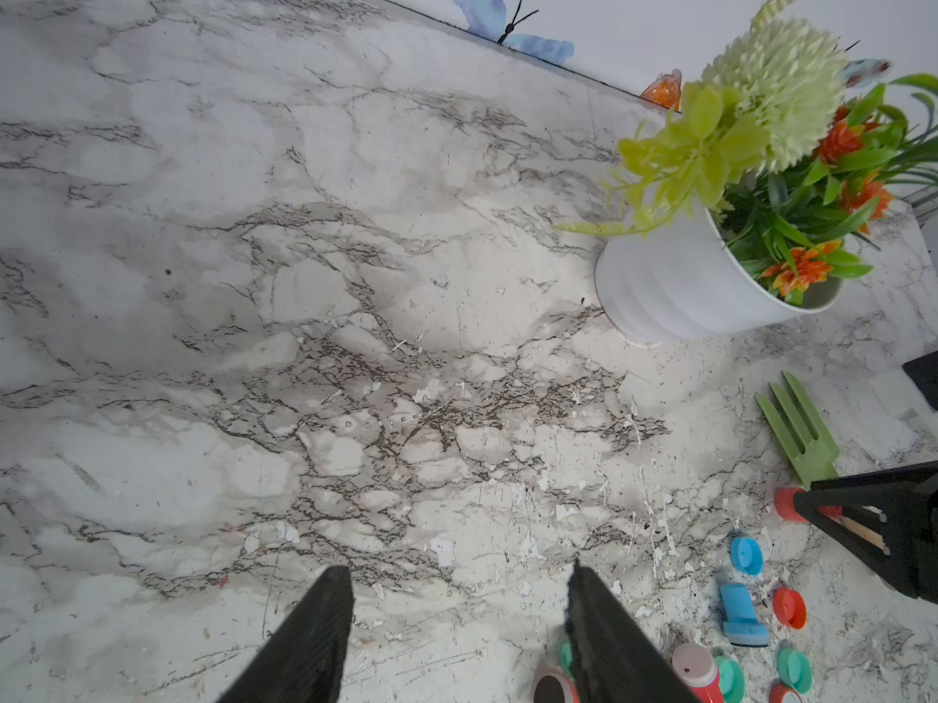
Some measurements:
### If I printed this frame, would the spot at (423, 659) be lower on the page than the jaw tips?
Yes.

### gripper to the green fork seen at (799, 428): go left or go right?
Right.

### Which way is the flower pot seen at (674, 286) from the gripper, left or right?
Right.

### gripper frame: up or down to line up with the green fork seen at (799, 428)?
Down.

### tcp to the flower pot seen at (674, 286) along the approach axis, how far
18 centimetres.

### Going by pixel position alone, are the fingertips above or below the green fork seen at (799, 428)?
Below.

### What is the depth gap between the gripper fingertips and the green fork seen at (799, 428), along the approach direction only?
24 centimetres.

